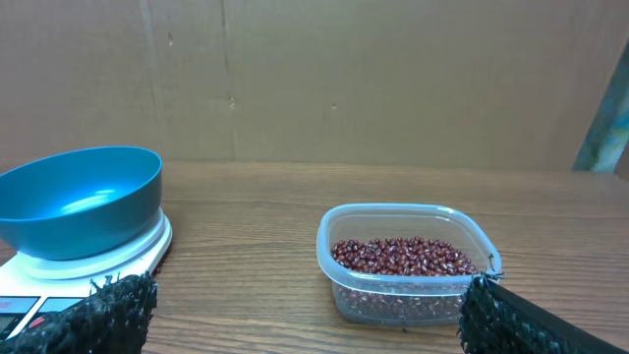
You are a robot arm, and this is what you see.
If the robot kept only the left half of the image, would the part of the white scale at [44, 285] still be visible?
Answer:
yes
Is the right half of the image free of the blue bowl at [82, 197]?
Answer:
yes
